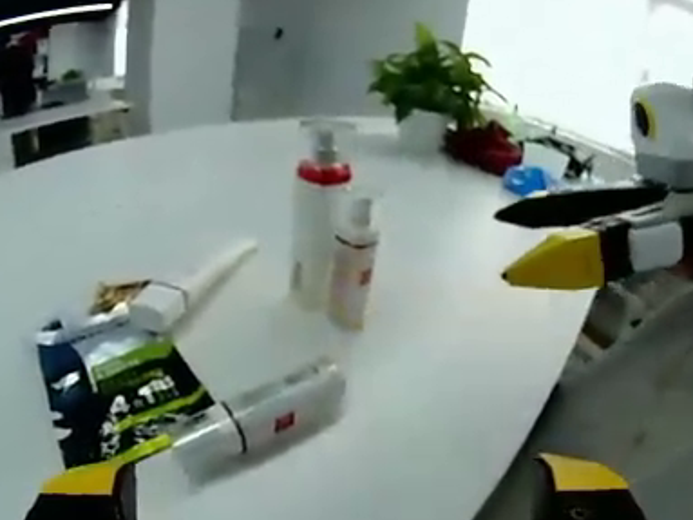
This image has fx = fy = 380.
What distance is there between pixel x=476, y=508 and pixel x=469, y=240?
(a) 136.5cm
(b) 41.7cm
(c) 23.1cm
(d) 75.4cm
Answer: (b) 41.7cm
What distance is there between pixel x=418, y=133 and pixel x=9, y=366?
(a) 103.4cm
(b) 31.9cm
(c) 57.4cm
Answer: (a) 103.4cm
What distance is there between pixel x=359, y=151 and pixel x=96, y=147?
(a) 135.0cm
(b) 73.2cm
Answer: (b) 73.2cm
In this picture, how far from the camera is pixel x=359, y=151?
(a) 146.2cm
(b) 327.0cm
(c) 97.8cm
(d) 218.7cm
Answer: (c) 97.8cm
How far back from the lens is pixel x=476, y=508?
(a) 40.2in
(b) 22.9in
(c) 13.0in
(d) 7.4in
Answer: (d) 7.4in
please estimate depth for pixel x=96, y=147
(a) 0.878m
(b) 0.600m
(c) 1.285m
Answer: (a) 0.878m
